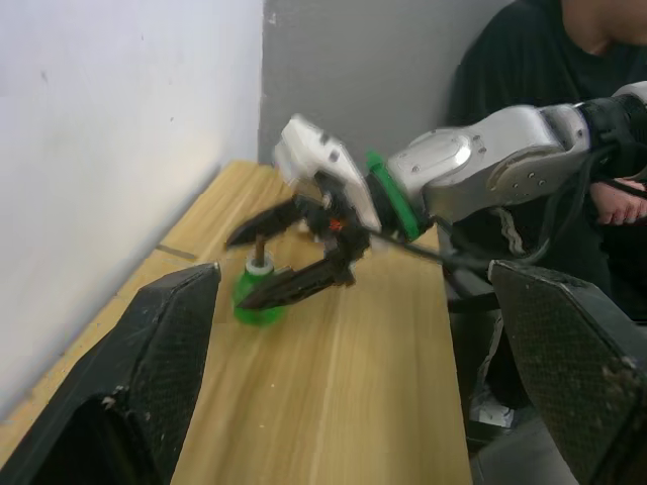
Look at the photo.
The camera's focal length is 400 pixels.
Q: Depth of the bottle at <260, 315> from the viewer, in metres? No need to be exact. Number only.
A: 0.33
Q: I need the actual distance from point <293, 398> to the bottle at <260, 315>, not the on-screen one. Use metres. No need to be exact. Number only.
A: 0.08
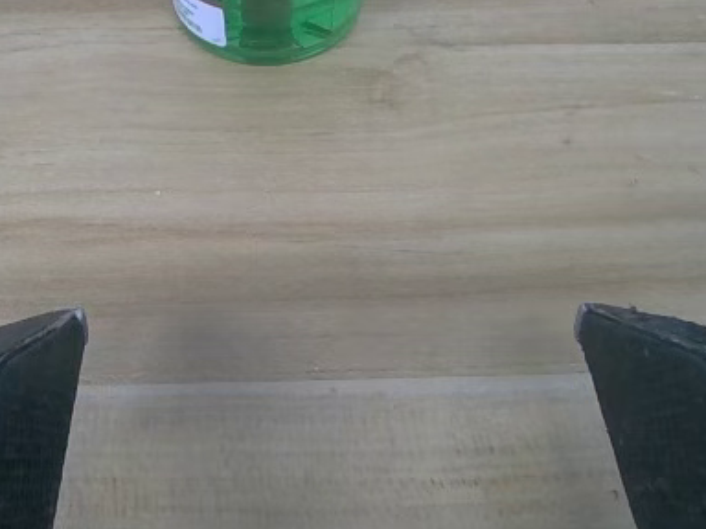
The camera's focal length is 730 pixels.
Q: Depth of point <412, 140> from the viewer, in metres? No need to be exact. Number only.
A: 0.15
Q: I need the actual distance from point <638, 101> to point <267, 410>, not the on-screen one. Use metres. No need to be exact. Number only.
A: 0.10
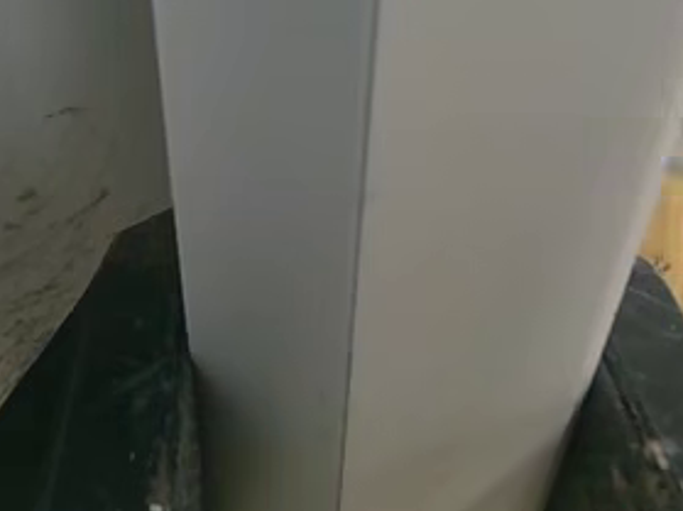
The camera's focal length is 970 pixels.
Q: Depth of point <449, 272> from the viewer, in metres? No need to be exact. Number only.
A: 0.06
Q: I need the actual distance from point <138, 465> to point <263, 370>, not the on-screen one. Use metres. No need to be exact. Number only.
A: 0.01
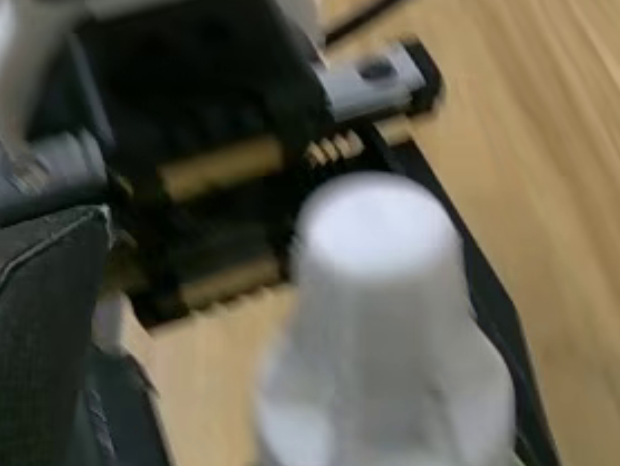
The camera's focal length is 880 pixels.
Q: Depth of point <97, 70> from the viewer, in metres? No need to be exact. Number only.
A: 0.13
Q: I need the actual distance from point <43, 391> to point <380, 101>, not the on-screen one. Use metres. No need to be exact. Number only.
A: 0.09
